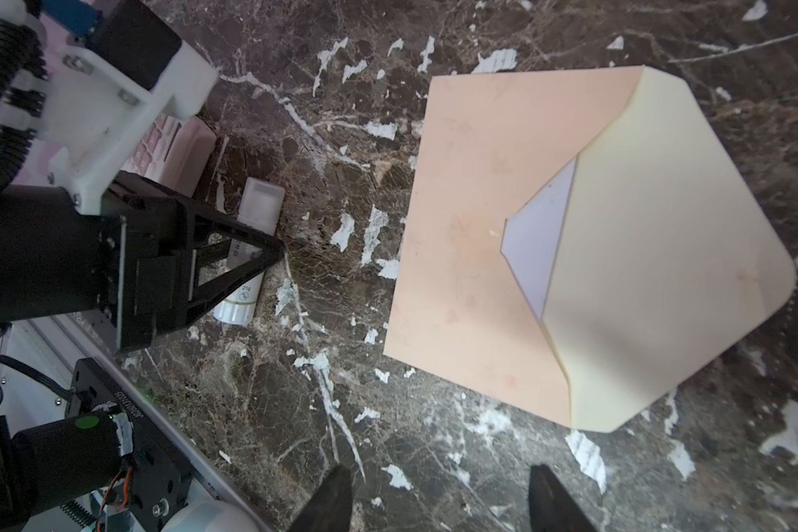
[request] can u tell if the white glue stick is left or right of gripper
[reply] left
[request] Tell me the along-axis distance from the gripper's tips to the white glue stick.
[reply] 18.1 centimetres
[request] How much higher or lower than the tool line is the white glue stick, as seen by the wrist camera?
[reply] 1.0 centimetres up
